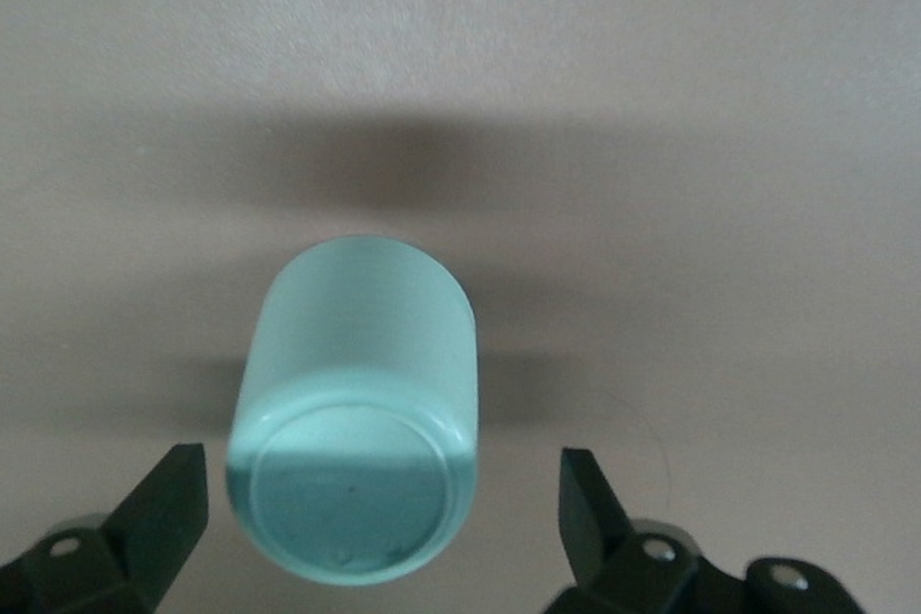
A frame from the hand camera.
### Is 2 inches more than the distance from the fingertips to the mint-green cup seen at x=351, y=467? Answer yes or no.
Yes

